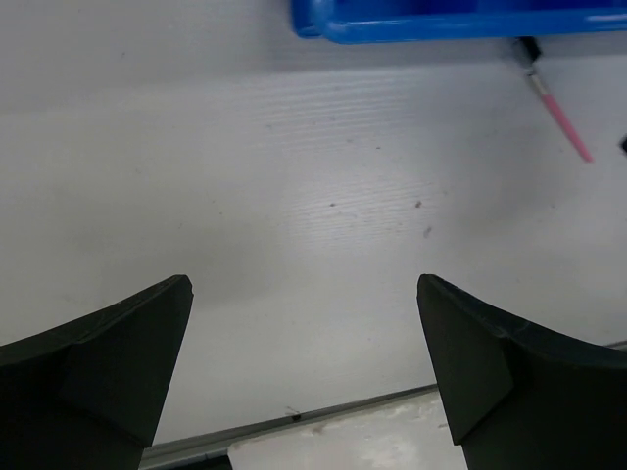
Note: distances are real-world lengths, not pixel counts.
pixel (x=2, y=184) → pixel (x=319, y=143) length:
20.2 centimeters
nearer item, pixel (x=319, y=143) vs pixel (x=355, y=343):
pixel (x=319, y=143)
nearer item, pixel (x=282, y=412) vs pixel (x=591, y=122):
pixel (x=591, y=122)
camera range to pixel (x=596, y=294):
40.0 centimeters
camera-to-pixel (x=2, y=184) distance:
23.4 centimeters
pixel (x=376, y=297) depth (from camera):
33.7 centimeters
